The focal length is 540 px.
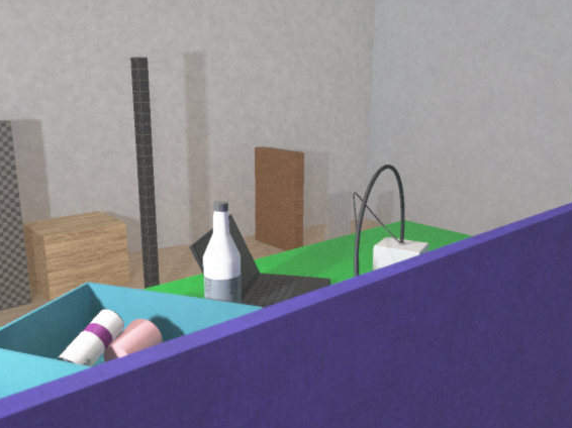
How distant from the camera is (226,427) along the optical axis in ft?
1.31

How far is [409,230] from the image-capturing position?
201.6cm

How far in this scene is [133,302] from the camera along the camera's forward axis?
1119 mm

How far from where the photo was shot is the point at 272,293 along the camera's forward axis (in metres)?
1.38

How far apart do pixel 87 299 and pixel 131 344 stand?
0.22 metres

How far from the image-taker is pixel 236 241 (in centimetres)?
146.5

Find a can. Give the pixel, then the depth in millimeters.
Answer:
[94, 339], 960 millimeters

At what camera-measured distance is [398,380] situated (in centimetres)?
54.4

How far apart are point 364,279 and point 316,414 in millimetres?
125

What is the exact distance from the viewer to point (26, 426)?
29.6 cm

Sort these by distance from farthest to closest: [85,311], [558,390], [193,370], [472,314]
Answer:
[85,311], [558,390], [472,314], [193,370]

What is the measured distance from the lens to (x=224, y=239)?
1.09 metres

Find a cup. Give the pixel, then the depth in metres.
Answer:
(133,339), 1.004 metres

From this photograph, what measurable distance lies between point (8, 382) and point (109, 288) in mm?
298

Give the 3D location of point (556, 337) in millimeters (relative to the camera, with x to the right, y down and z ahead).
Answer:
(404, 185, 818)

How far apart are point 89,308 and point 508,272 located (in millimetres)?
860

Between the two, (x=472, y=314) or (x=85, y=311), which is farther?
(x=85, y=311)

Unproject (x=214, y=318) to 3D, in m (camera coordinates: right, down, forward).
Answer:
(-0.141, 0.206, 1.067)

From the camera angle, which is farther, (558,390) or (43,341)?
(43,341)
